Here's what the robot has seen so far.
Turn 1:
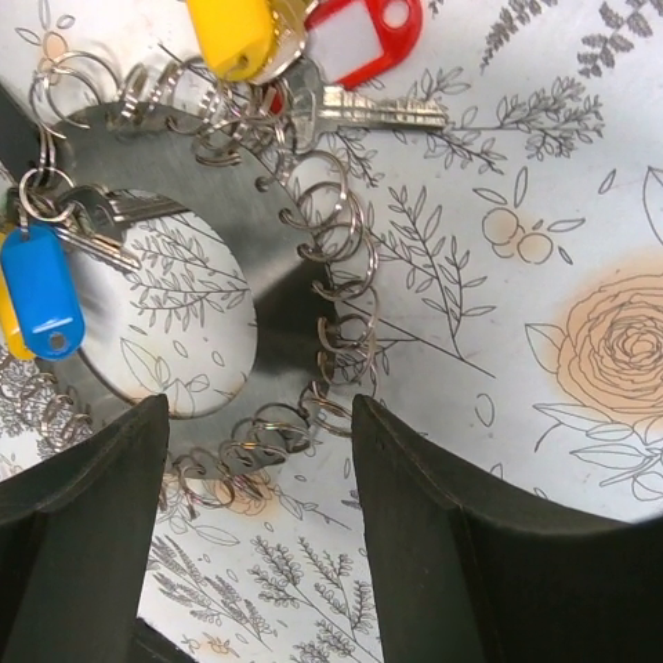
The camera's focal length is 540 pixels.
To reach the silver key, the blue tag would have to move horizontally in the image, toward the right.
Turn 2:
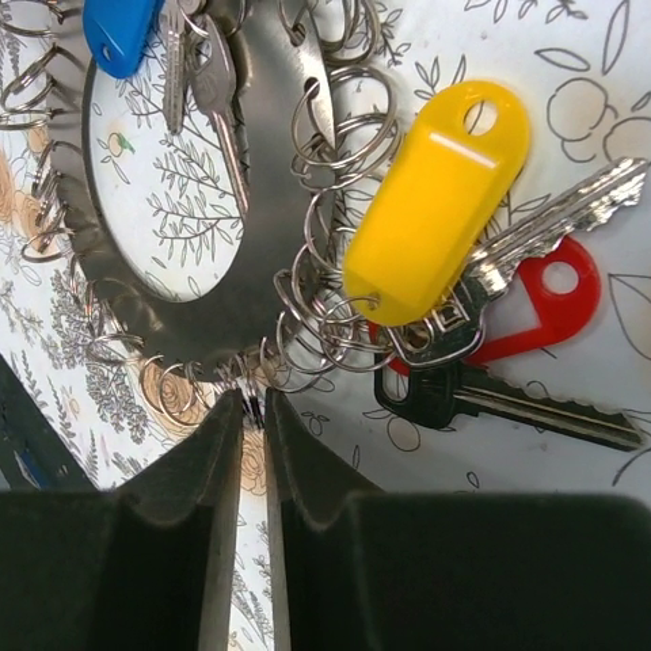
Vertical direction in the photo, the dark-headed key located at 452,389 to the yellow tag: up.
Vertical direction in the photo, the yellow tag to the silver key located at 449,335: down.
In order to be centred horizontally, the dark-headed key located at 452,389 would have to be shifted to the left.
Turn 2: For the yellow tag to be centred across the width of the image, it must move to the left.
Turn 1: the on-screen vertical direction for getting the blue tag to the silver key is up
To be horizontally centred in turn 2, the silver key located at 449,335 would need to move left.
